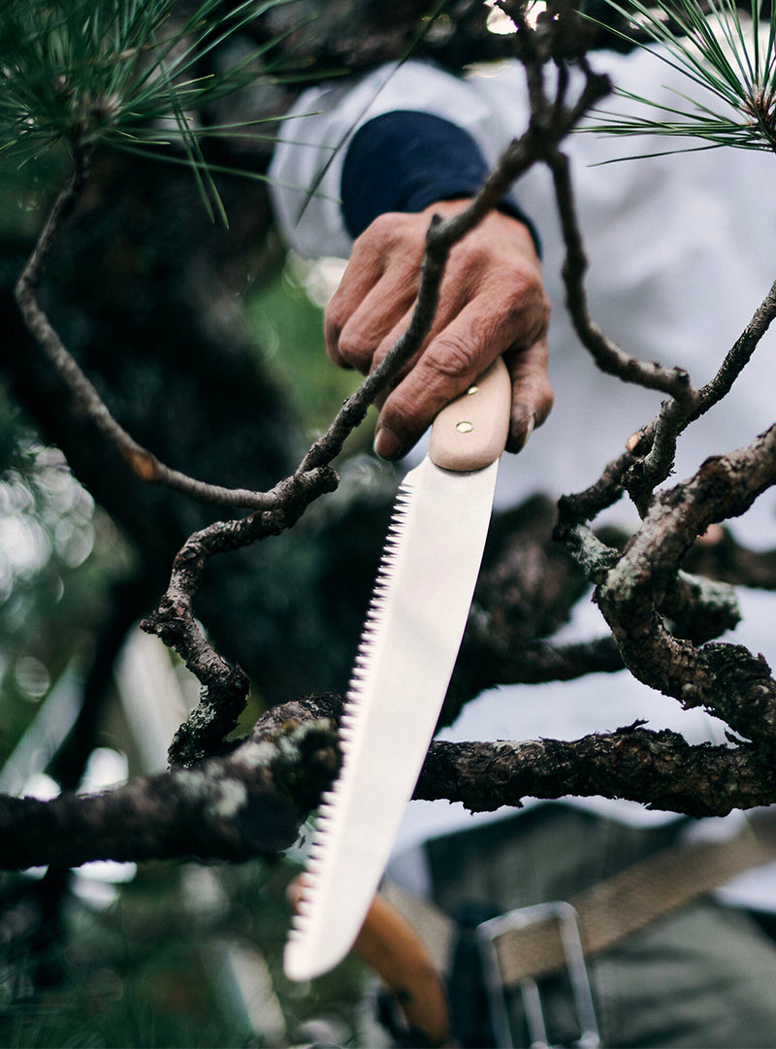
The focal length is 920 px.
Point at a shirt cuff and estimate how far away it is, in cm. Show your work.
Pixel: (412, 169)
Endpoints: (343, 165), (515, 198)
Apparent span = √((515 - 343)² + (198 - 165)²) = 175 px
Actual span ≈ 8.8 cm
Distance from the camera = focal length · actual span / apparent span = 920 · 8.8 / 175 = 46.3 cm
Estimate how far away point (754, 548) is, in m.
0.481
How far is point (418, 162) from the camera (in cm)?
44.8
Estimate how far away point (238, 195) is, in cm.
59.5
